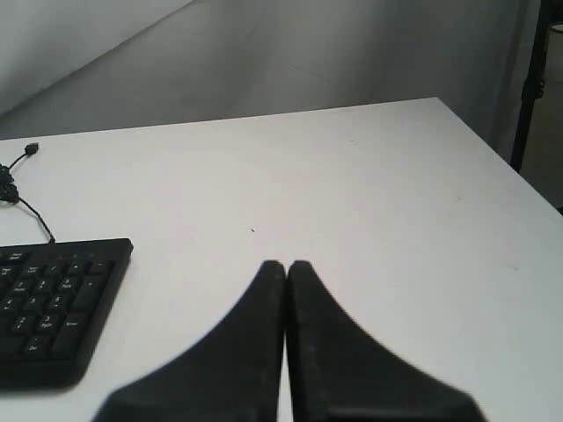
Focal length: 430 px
Quick one: depth of the keyboard @ <53, 303>? Answer in a sentence.
From where the picture was taken, the keyboard @ <53, 303> is about 34.0 cm away.
Does the surface at <339, 59> sit beyond the 200 cm mark from the camera?
No
Need depth of the surface at <287, 139> from the camera. Answer in a sentence.
As far as I can tell, the surface at <287, 139> is 60.6 cm from the camera.
Which has the larger depth value, the surface at <489, 342> or the surface at <229, 276>? Answer in a sentence.
Between the surface at <489, 342> and the surface at <229, 276>, the greater distance from the camera belongs to the surface at <229, 276>.
Taking 200 cm as the threshold, is the surface at <448, 90> beyond it from the camera?
No
Find the depth of the surface at <516, 90>. Answer in a sentence.
Relative to the camera, the surface at <516, 90> sits at a depth of 93.3 cm.
Please report the distance between the lens and the surface at <514, 212>. Answer in a sentence.
From where the picture was taken, the surface at <514, 212> is about 43.1 cm away.
